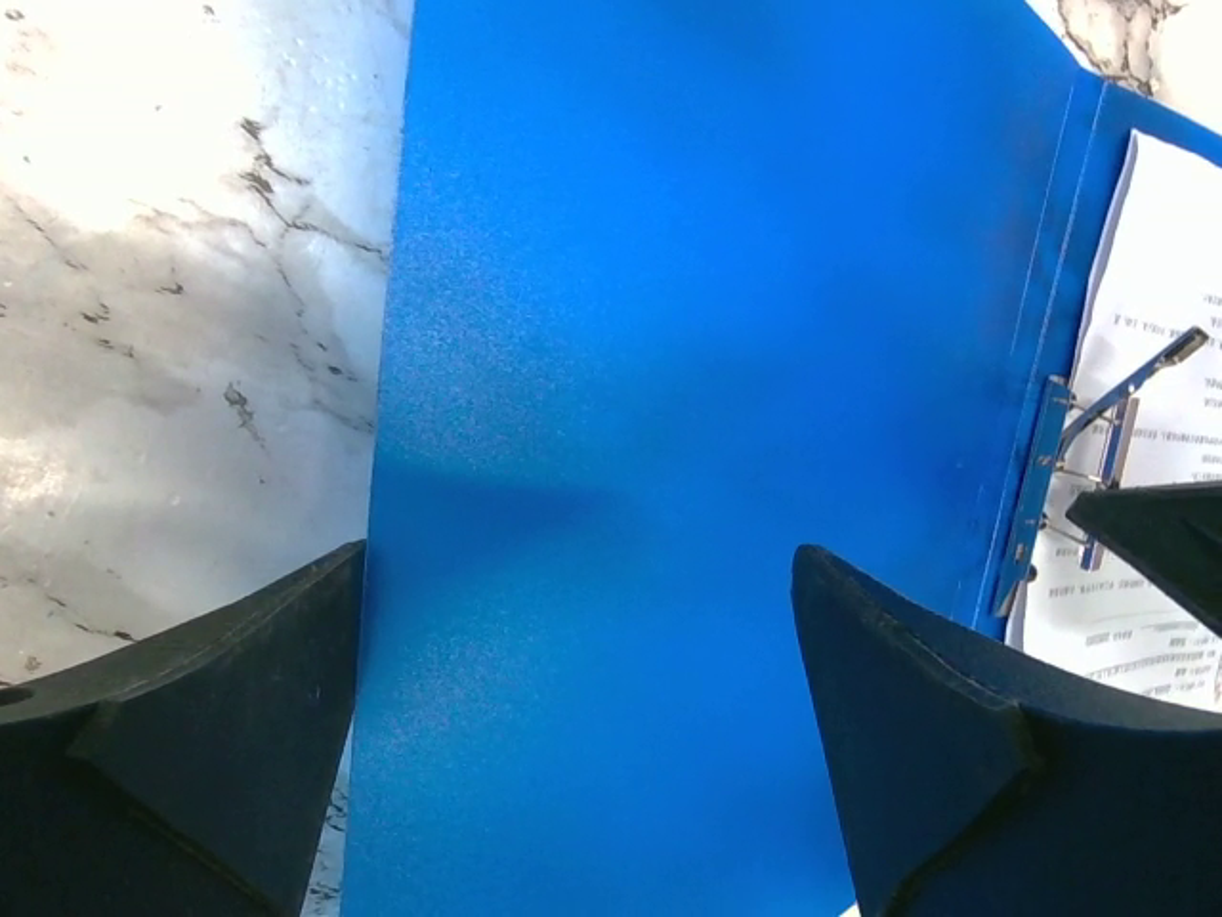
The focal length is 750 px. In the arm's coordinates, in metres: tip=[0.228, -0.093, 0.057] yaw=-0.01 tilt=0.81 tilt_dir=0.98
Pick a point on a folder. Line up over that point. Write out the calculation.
Folder: pixel (739, 266)
Going straight down, the gripper lands at: (498, 506)
Offset right in the image ≈ 0.071 m
Offset up in the image ≈ 0.059 m
Image right, in the arm's axes = (cos(yaw), sin(yaw)) = (cos(-0.01), sin(-0.01)) = (1.000, -0.010)
Image up, in the arm's axes = (-sin(yaw), cos(yaw)) = (0.010, 1.000)
Move = offset right · image right + offset up · image up = 0.071 · (1.000, -0.010) + 0.059 · (0.010, 1.000) = (0.072, 0.058) m
Target = tip + move = (0.228, -0.093) + (0.072, 0.058) = (0.300, -0.035) m
Distance to move = √(0.072² + 0.058²) = 0.092 m
Lined up already (within 0.02 m)? 0.092 ≥ 0.02, so no
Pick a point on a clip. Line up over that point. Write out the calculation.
Clip: pixel (1114, 409)
Going straight down, the gripper lands at: (498, 506)
Offset right in the image ≈ 0.247 m
Offset up in the image ≈ 0.007 m
Image right, in the arm's axes = (cos(yaw), sin(yaw)) = (cos(-0.01), sin(-0.01)) = (1.000, -0.010)
Image up, in the arm's axes = (-sin(yaw), cos(yaw)) = (0.010, 1.000)
Move = offset right · image right + offset up · image up = 0.247 · (1.000, -0.010) + 0.007 · (0.010, 1.000) = (0.247, 0.005) m
Target = tip + move = (0.228, -0.093) + (0.247, 0.005) = (0.475, -0.088) m
Distance to move = √(0.247² + 0.005²) = 0.247 m
Lined up already (within 0.02 m)? 0.247 ≥ 0.02, so no
